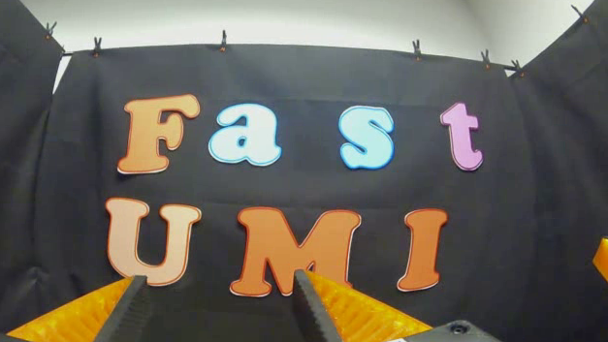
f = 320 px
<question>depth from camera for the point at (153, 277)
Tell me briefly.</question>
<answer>I'd say 75.7 centimetres.</answer>
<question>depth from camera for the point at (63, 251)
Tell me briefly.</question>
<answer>I'd say 71.8 centimetres.</answer>
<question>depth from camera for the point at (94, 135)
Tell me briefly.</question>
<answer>I'd say 83.8 centimetres.</answer>
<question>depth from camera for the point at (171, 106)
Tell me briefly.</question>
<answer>I'd say 88.9 centimetres.</answer>
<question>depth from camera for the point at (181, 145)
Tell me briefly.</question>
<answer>I'd say 85.7 centimetres.</answer>
